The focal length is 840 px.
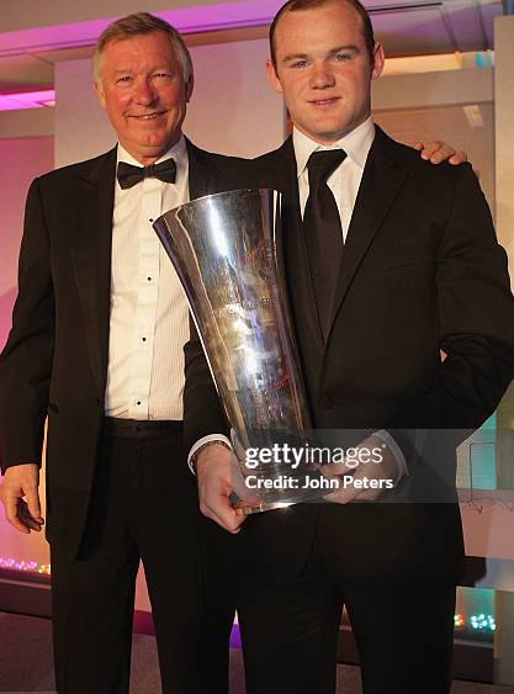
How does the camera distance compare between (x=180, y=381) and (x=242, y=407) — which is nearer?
(x=242, y=407)

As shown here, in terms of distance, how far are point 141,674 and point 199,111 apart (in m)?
1.61

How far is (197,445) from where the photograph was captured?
1138mm

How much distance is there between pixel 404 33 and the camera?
78.7 inches

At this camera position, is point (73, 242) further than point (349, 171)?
Yes

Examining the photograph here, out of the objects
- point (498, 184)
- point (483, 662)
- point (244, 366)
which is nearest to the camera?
point (244, 366)

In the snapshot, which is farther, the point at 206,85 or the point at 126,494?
the point at 206,85

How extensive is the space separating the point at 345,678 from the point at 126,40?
5.92 feet

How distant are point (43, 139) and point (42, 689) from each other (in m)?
1.66

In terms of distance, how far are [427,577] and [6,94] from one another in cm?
208

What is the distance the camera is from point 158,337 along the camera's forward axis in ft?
4.82

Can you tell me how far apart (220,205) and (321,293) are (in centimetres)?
20

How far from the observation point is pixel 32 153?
2.74 meters

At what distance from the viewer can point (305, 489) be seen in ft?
3.42

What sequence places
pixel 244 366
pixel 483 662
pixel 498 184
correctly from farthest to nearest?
1. pixel 483 662
2. pixel 498 184
3. pixel 244 366

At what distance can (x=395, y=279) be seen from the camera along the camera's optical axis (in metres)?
1.12

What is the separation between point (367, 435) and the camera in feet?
3.65

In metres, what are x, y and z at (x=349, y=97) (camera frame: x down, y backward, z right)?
(-0.34, -1.15, 0.13)

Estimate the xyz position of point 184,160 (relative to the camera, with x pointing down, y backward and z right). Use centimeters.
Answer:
(-34, -156, -13)

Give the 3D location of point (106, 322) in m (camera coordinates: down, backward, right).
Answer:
(-0.04, -1.46, -0.26)

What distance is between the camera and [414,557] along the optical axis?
1.15m

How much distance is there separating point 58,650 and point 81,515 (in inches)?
12.0

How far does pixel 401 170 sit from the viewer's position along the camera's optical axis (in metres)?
1.17
